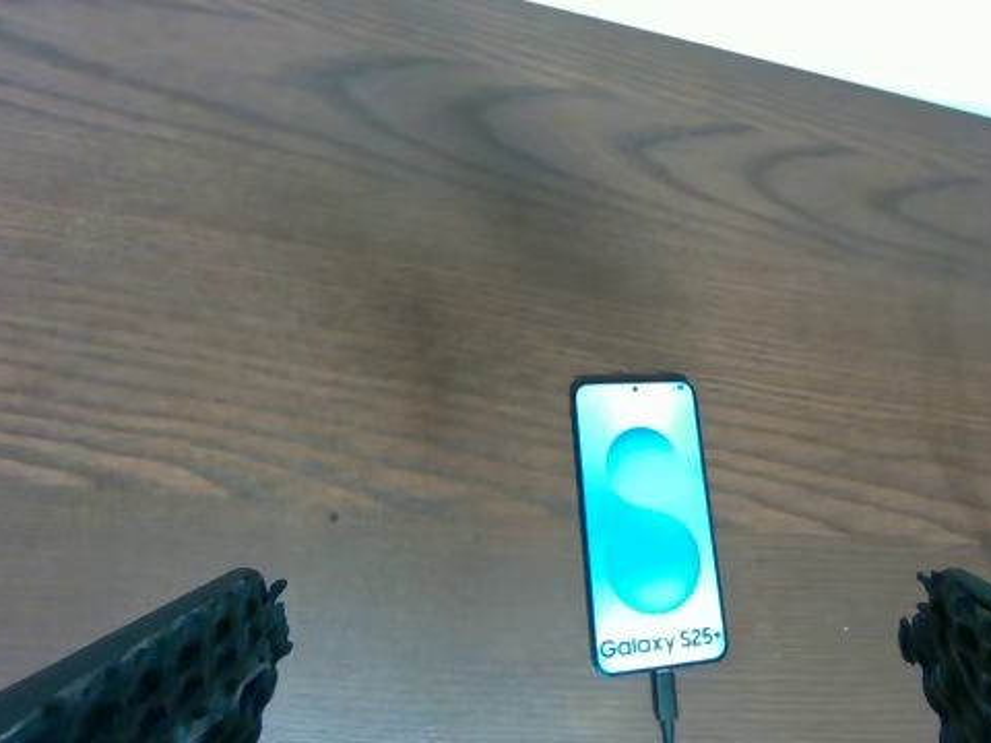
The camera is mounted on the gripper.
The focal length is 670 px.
Wider than 150mm? I mean the phone.
Answer:
no
How long do you think the phone is?
Answer:
156mm
